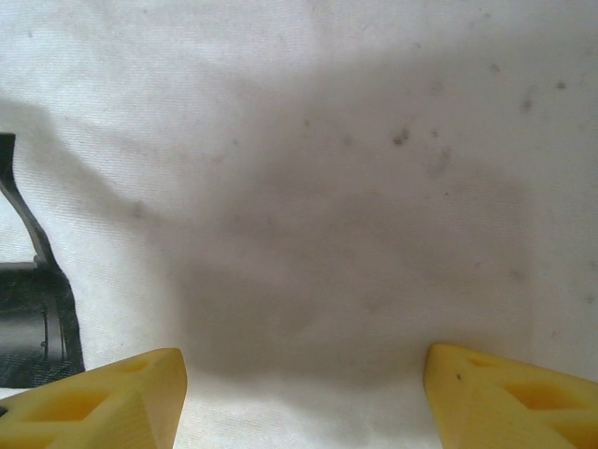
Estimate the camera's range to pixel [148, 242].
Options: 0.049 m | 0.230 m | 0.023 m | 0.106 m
0.106 m
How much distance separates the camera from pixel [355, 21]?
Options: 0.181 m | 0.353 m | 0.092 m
0.092 m
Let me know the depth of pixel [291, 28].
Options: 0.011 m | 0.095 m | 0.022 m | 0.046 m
0.095 m
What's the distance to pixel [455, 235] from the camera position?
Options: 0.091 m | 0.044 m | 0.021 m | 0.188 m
0.091 m
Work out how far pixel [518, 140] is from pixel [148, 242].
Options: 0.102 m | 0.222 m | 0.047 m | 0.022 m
0.102 m
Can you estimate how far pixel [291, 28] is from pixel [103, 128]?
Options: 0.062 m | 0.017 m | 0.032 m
0.062 m
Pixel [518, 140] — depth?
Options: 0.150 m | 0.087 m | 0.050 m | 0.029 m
0.087 m
